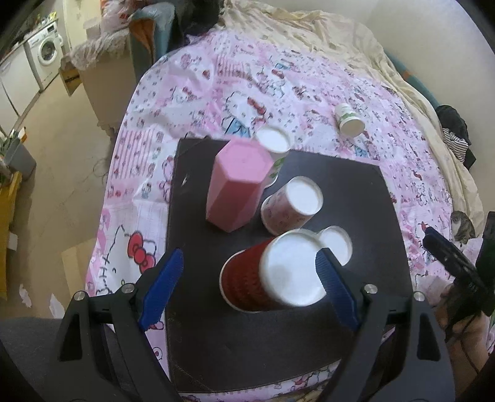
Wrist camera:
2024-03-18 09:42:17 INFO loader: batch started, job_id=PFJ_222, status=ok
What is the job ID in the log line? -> The job ID is PFJ_222.
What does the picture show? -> A gripper with blue-padded jaws is held over several cups on a black mat, which lies on a pink cartoon-print cloth in a room.
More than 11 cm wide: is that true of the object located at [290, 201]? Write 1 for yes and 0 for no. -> 0
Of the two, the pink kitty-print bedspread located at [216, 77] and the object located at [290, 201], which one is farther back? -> I'd go with the pink kitty-print bedspread.
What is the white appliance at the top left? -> A front-loading washing machine
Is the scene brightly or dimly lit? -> Fairly brightly lit
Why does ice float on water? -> Ice floats because water expands as it freezes, making ice less dense than liquid water.
